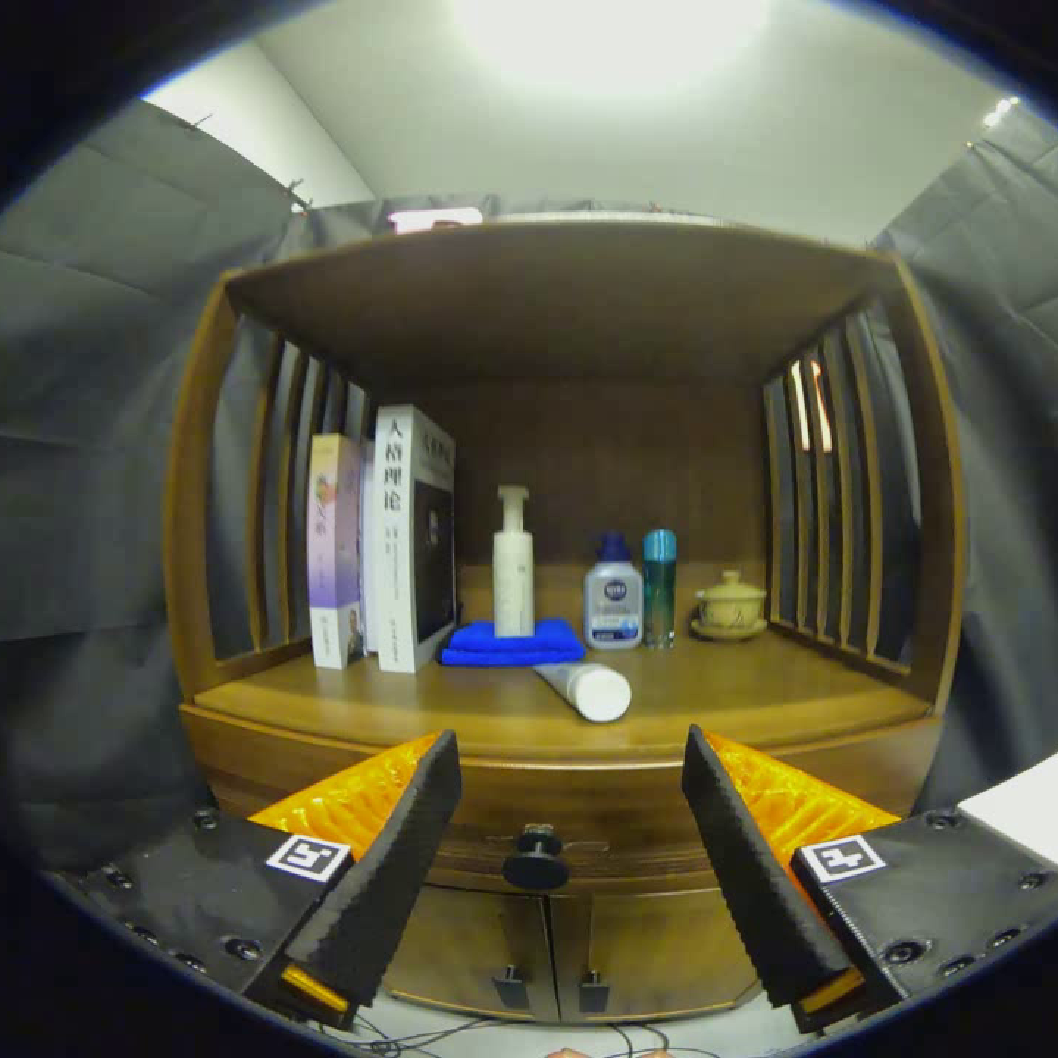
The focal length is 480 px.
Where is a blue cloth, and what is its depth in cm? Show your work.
Location: (476, 648)
Edge pixels: (443, 646), (579, 641)
Apparent size = √((579 − 443)² + (646 − 641)²) = 136 px
Actual size ≈ 12.8 cm
Distance from the camera = focal length × actual size / apparent size = 480 × 12.8 / 136 = 45.2 cm
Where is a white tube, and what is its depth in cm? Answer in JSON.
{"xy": [588, 681], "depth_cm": 29.2}
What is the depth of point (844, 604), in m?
0.399
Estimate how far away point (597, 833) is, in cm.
22.8
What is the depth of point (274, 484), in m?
0.390
